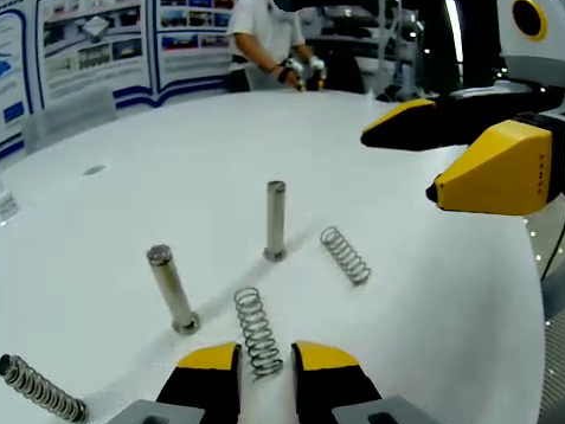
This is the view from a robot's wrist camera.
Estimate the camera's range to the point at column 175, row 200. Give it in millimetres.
Approximately 249 millimetres.
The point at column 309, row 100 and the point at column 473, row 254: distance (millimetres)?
roughly 936 millimetres
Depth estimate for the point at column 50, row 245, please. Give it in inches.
Its depth is about 6.8 inches.
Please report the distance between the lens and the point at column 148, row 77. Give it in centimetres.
Maybe 171.5 centimetres.
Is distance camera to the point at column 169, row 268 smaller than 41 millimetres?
No.
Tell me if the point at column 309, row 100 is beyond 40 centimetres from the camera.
Yes.
